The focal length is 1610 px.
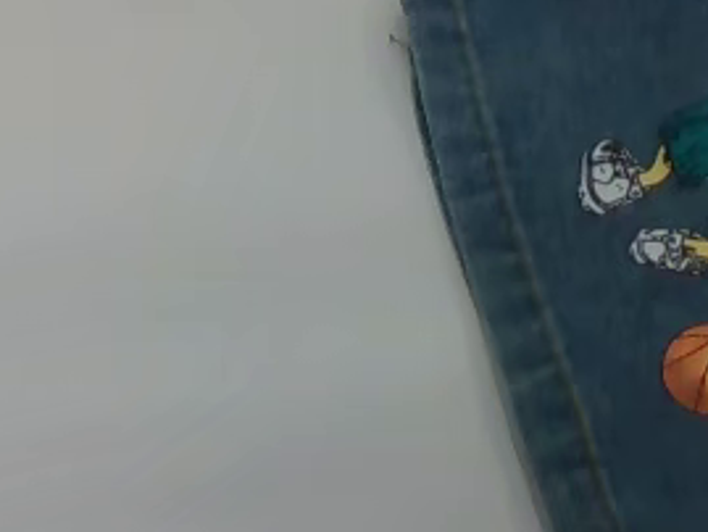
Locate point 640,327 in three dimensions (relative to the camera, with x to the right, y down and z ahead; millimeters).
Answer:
(69, 15, 385)

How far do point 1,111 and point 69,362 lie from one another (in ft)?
0.272

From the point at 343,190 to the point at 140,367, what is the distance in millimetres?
70

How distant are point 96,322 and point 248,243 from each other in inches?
1.69

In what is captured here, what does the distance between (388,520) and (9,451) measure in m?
0.094

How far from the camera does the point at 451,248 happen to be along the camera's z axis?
408mm

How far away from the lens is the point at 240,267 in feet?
1.351

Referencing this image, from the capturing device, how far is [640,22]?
0.435m

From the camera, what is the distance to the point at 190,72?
0.448 metres

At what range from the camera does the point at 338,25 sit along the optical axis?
0.453m

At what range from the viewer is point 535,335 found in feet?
1.273

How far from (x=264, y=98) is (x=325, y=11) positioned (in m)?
0.034

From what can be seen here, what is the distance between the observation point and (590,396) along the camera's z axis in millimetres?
377

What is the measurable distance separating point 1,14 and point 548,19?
15.3 centimetres

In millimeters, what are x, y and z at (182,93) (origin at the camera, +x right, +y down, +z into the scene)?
(-46, -46, 444)

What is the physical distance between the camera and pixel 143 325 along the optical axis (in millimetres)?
406

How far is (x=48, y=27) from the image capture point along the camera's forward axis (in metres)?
0.461

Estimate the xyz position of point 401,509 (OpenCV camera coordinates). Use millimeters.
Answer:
(11, 56, 369)
